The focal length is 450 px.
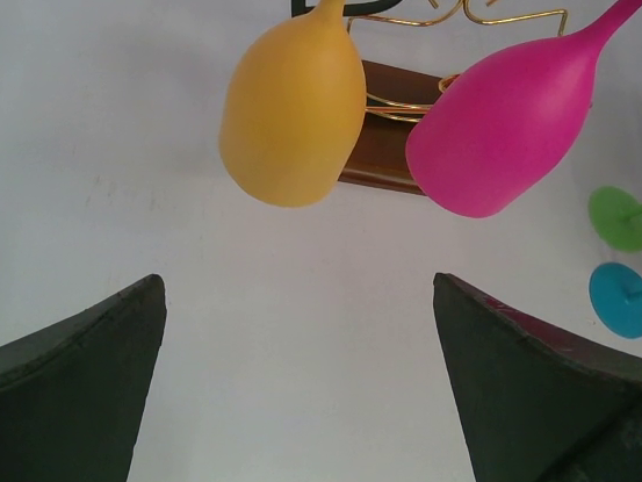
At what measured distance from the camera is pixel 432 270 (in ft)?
1.339

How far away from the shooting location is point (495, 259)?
43.0 centimetres

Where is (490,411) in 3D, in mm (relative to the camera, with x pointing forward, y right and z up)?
(109, 40, -40)

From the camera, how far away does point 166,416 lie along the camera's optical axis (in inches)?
12.39

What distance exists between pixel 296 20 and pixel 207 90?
9.16 inches

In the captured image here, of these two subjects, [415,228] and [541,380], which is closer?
[541,380]

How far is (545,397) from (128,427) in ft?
0.324

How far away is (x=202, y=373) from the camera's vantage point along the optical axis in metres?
0.330

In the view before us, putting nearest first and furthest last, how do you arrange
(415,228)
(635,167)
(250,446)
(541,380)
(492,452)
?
(541,380)
(492,452)
(250,446)
(415,228)
(635,167)

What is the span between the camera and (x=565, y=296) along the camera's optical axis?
0.437 metres

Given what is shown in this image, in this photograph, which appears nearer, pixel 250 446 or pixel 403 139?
pixel 250 446

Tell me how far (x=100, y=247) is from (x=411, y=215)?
0.268m

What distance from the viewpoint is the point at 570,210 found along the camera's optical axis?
18.68 inches

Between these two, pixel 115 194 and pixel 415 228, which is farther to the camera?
pixel 415 228

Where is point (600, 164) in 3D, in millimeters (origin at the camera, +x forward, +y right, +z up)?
(509, 312, 86)

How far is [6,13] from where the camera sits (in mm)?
381

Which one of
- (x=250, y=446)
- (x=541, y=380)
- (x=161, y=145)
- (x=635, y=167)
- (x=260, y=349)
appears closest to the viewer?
(x=541, y=380)

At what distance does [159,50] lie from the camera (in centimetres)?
40.9

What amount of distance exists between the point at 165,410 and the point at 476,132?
27.3cm

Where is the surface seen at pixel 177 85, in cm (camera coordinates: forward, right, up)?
(40.2, -13.1, 14.1)

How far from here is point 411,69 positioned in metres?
0.483

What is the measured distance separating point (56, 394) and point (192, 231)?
0.288 metres

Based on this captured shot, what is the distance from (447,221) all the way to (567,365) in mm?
362
